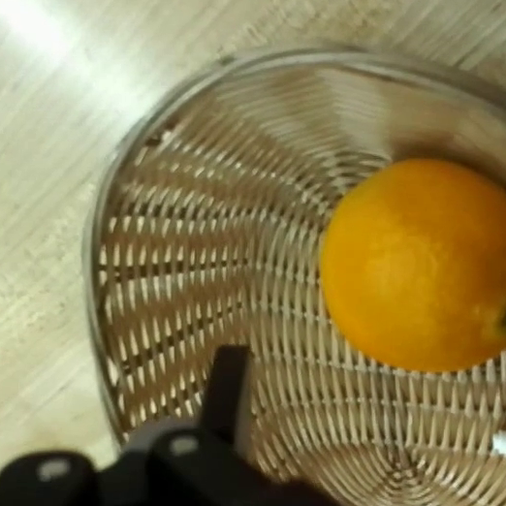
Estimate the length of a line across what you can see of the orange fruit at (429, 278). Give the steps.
Actual size: about 5.6 cm
Endpoints: (417, 371), (445, 160)
Size in pixels = sqrt((445 - 417)^2 + (371 - 160)^2) = 213 px
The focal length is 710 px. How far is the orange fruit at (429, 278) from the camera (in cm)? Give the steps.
Depth = focal length * actual size / size in pixels = 710 * 5.6 / 213 = 18.7 cm
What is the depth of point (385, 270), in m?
0.177
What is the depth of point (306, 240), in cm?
23.4
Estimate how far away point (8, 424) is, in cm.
33.2
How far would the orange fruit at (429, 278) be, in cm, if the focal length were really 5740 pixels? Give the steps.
Depth = focal length * actual size / size in pixels = 5740 * 5.6 / 213 = 150.9 cm
